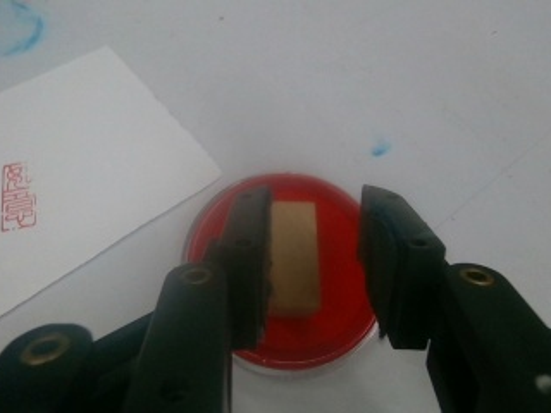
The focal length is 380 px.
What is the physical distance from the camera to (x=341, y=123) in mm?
190

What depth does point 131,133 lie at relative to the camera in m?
0.175

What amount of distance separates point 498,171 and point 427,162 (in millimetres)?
38

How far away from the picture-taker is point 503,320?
58 mm

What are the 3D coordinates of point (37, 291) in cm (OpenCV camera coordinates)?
(-8.9, 3.2, 14.1)

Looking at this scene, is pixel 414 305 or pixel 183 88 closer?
pixel 414 305

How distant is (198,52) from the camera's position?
0.201 meters

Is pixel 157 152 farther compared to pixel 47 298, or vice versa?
pixel 157 152

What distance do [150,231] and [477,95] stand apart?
0.620ft

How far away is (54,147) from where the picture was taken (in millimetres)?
168

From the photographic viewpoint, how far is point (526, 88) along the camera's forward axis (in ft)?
0.705

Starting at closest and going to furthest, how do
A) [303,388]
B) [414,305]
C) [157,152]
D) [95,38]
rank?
[414,305]
[303,388]
[157,152]
[95,38]

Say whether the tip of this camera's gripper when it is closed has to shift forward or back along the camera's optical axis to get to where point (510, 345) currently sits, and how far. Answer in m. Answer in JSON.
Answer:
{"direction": "back", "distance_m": 0.059}

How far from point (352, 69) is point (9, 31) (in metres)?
0.181

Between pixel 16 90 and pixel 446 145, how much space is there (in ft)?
0.700

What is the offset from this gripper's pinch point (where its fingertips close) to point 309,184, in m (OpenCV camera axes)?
(0.002, -0.015, 0.044)

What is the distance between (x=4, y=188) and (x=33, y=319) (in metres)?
0.058

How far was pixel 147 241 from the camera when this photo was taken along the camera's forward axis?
0.154 m

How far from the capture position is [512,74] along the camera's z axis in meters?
0.219

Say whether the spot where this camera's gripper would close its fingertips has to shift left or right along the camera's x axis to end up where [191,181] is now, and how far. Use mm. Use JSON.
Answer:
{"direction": "left", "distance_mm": 49}

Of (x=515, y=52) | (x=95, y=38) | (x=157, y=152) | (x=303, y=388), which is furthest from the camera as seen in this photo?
(x=515, y=52)

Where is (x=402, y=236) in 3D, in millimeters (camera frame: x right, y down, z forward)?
(26, 6, 76)

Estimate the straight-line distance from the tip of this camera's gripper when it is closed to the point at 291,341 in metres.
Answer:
0.045

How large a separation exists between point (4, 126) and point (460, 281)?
0.636 feet

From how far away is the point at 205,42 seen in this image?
0.205m

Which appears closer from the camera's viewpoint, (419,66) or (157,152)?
(157,152)

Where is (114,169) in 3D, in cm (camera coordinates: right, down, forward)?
(-7.1, -1.6, 16.6)
